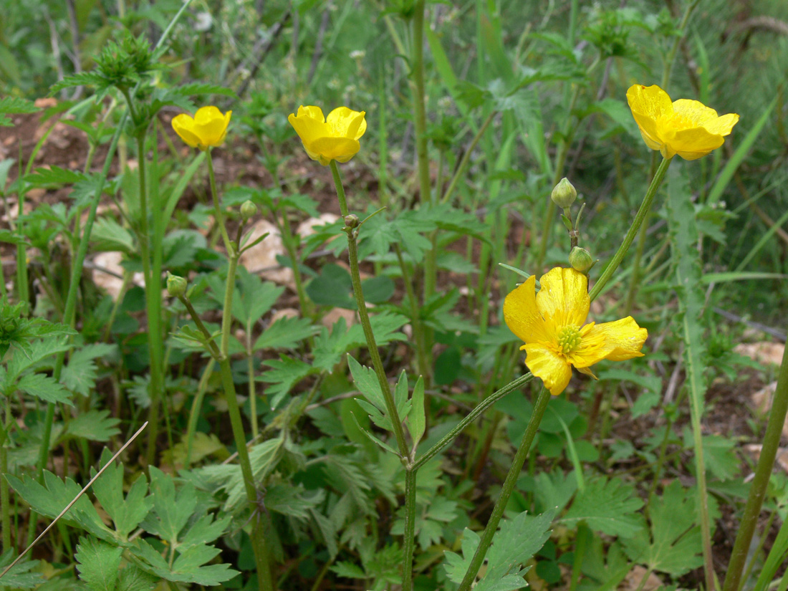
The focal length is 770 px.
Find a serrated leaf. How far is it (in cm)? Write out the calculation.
Location: (59, 501)
Opposite edges: (5, 474), (113, 534)
Span in pixels = sqrt((113 - 5)^2 + (534 - 474)^2) = 124 px
Physical span: about 3.4 cm
Depth = focal length * physical span / span in pixels = 770 * 3.4 / 124 = 21.1 cm
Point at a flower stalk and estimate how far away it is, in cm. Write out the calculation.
Location: (364, 314)
Opposite edges: (332, 160), (400, 455)
Span in pixels = sqrt((400 - 332)^2 + (455 - 160)^2) = 303 px
Physical span: about 7.4 cm
Depth = focal length * physical span / span in pixels = 770 * 7.4 / 303 = 18.8 cm
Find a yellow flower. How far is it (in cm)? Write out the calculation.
Location: (567, 329)
Opposite edges: (506, 299), (642, 355)
Span in pixels = sqrt((642 - 506)^2 + (355 - 299)^2) = 147 px
Physical span: about 3.3 cm
Depth = focal length * physical span / span in pixels = 770 * 3.3 / 147 = 17.3 cm
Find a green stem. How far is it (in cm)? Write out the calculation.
Location: (69, 310)
Opposite edges: (31, 541), (126, 115)
Span in pixels = sqrt((126 - 31)^2 + (541 - 115)^2) = 436 px
Physical span: about 14.1 cm
Depth = focal length * physical span / span in pixels = 770 * 14.1 / 436 = 24.9 cm
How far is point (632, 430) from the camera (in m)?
0.369
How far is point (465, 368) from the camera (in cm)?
33.9
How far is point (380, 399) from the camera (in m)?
0.194
